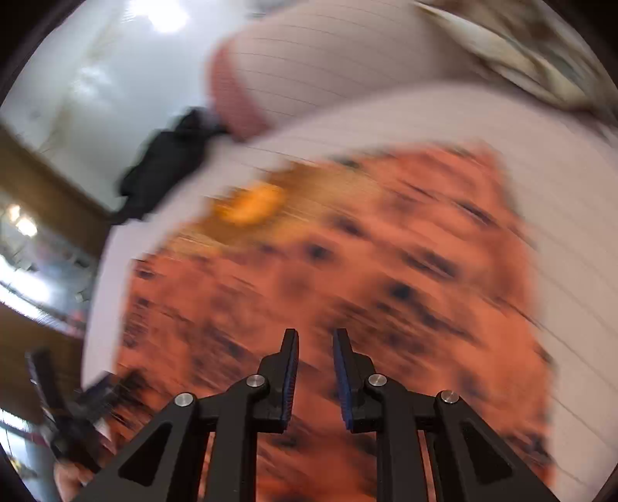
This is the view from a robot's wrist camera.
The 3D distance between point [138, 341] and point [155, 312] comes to 1.9 inches.
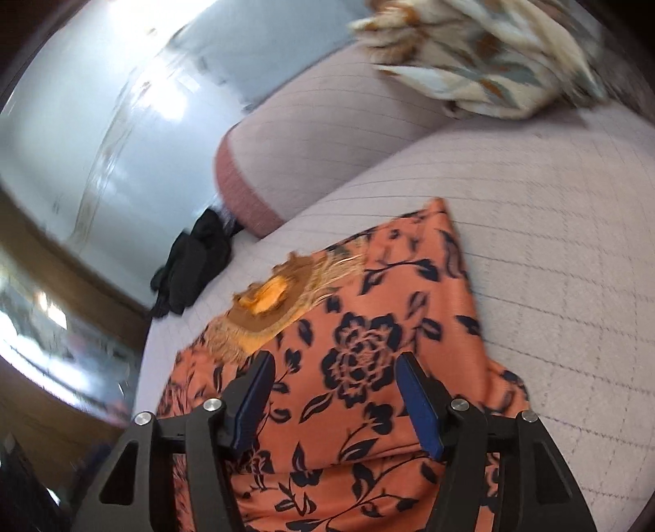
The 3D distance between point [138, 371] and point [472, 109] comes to 51.4 inches.
